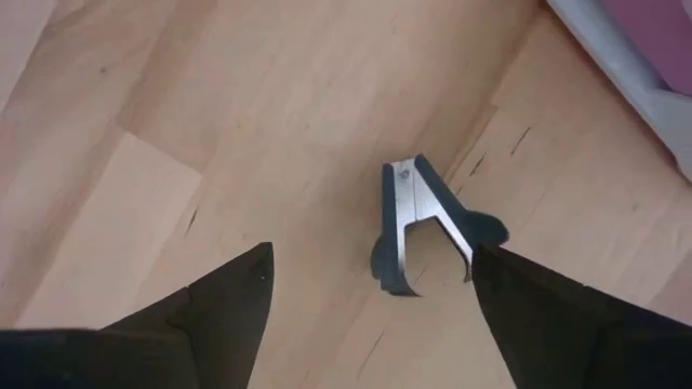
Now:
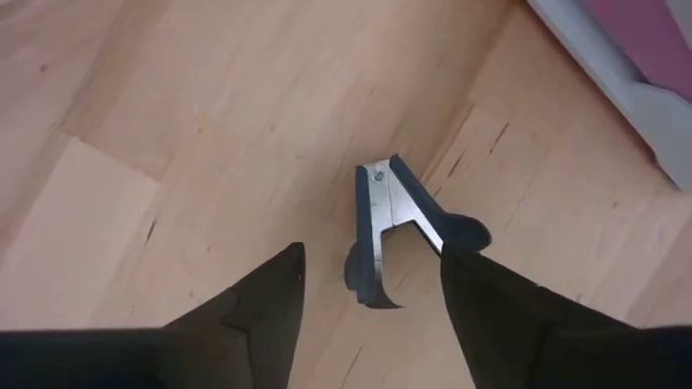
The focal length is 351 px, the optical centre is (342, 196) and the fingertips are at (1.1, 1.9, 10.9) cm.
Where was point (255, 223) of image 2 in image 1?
[287, 214]
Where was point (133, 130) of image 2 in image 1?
[179, 126]
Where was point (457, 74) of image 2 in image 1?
[483, 78]
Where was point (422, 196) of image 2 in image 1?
[444, 194]
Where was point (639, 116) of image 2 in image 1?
[661, 121]
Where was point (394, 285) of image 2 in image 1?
[415, 276]
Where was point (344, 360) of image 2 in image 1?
[366, 343]
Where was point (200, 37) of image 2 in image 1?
[243, 41]
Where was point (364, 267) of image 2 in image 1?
[388, 258]
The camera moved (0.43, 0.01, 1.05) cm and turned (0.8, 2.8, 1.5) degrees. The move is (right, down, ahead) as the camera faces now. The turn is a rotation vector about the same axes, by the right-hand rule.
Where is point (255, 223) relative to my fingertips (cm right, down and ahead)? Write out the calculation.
In image 1: (287, 214)
Lens distortion: small
Corrected for the turn = (287, 214) rotated by (-0.8, -2.8, -1.5) degrees = (270, 221)
Shift in x = 270 - 255 = 15 px
Pixels from centre = 270 - 342 = -72 px
Depth = (focal length * move right - pixels from centre * move ahead) / shift = (351 * 0.43 - (-72) * 1.05) / 15 = (150.93 - (-75.6)) / 15 = 226.53 / 15 = 15.1 cm
Right of the camera = (x - centre x) * depth / focal length = (255 - 342) * 15.1 / 351 = -3.7 cm
Down from the camera = (y - centre y) * depth / focal length = (223 - 196) * 15.1 / 351 = 1.2 cm
Offset = (right, down, depth) - fingertips = (-3.7, 1.2, 15.1) - (1.1, 1.9, 10.9) = (-4.8, -0.7, 4.2) cm
Between the fingers? no
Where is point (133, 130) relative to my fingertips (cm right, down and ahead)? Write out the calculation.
In image 1: (179, 126)
Lens distortion: small
Corrected for the turn = (179, 126) rotated by (-0.8, -2.8, -1.5) degrees = (156, 134)
Shift in x = 156 - 133 = 23 px
Pixels from centre = 156 - 342 = -186 px
Depth = (focal length * move right - pixels from centre * move ahead) / shift = (351 * 0.43 - (-186) * 1.05) / 23 = (150.93 - (-195.3)) / 23 = 346.23 / 23 = 15.1 cm
Right of the camera = (x - centre x) * depth / focal length = (133 - 342) * 15.1 / 351 = -9.0 cm
Down from the camera = (y - centre y) * depth / focal length = (130 - 196) * 15.1 / 351 = -2.8 cm
Offset = (right, down, depth) - fingertips = (-9.0, -2.8, 15.1) - (1.1, 1.9, 10.9) = (-10.1, -4.7, 4.2) cm
Between the fingers? no
